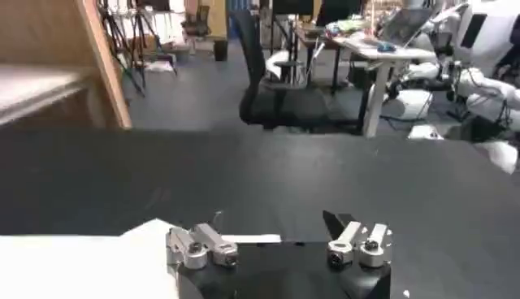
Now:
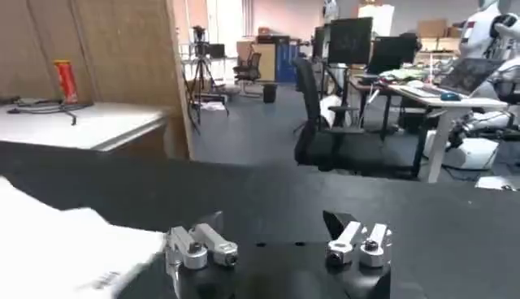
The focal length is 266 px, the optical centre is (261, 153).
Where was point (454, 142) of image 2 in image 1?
[392, 94]
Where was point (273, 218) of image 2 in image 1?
[171, 185]
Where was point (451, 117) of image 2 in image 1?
[387, 69]
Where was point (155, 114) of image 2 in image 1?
[69, 78]
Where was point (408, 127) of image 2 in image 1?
[357, 82]
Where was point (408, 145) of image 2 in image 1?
[353, 99]
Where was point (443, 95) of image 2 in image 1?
[380, 47]
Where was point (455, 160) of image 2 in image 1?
[396, 111]
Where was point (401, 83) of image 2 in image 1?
[345, 35]
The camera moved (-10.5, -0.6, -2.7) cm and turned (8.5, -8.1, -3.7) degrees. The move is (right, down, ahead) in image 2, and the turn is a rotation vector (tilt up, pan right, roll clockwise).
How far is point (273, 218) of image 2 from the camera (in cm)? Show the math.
In image 1: (171, 185)
Lens distortion: small
Corrected for the turn = (171, 185) rotated by (-8.5, 8.1, 3.7) degrees = (206, 219)
Parallax in x = 206 − 273 = -67 px
Pixels from centre = 206 − 261 = -55 px
Depth = (focal length × move right − pixels from centre × move ahead) / parallax = (266 × (-10.5) − (-55) × (-2.7)) / (-67) = (-2793 − 148.5) / (-67) = -2941.5 / (-67) = 43.9 cm
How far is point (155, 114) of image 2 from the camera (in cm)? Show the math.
In image 1: (69, 78)
Lens distortion: small
Corrected for the turn = (69, 78) rotated by (-8.5, 8.1, 3.7) degrees = (129, 114)
Parallax in x = 129 − 155 = -26 px
Pixels from centre = 129 − 261 = -132 px
Depth = (focal length × move right − pixels from centre × move ahead) / parallax = (266 × (-10.5) − (-132) × (-2.7)) / (-26) = (-2793 − 356.4) / (-26) = -3149.4 / (-26) = 121.1 cm
